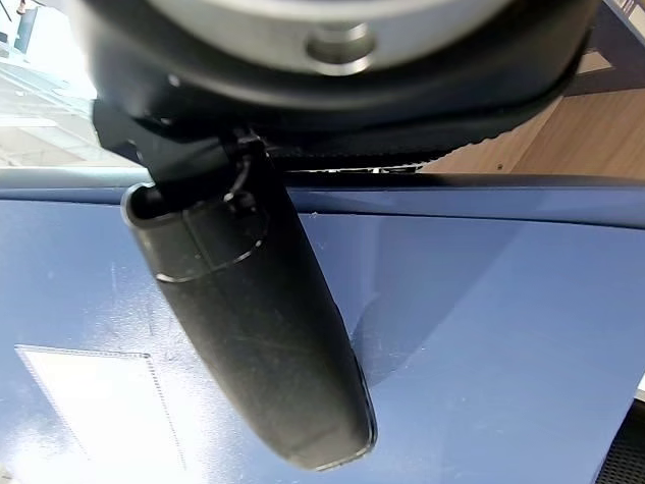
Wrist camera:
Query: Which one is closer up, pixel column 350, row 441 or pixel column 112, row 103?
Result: Pixel column 112, row 103
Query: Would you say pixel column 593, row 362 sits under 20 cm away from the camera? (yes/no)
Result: Yes
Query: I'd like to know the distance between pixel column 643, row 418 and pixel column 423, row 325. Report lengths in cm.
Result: Approx. 11.8 cm
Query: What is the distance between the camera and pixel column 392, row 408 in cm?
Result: Approx. 12.7 cm
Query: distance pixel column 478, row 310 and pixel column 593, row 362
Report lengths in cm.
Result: Approx. 4.6 cm
